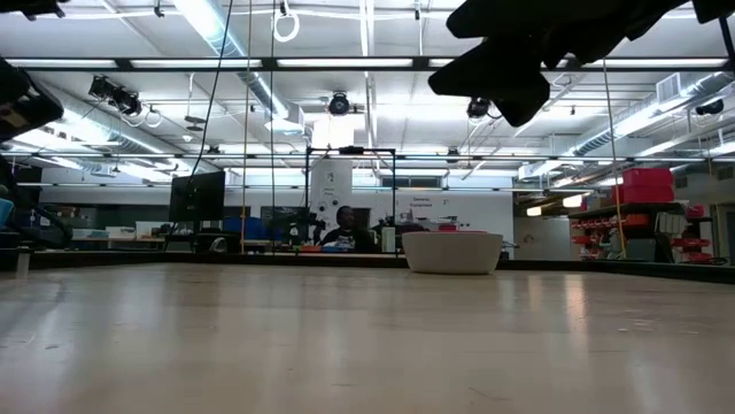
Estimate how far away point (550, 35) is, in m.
0.23
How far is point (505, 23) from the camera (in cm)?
17.0
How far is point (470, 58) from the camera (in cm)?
22.7
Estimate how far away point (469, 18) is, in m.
0.17
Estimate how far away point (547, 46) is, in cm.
24.0
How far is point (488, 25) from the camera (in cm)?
17.1
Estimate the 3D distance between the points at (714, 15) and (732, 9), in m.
0.009
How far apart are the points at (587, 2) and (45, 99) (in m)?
0.36
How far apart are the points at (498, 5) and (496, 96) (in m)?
0.07
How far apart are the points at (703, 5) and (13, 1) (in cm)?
44.6
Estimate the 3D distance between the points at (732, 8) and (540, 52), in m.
0.12
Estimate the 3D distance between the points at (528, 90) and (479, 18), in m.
0.08
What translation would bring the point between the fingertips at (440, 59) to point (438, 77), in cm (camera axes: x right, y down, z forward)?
0.3, 0.2, 2.1
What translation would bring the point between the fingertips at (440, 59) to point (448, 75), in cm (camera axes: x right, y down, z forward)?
0.9, 0.1, 2.2
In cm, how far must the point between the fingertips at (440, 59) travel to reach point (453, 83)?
2.4
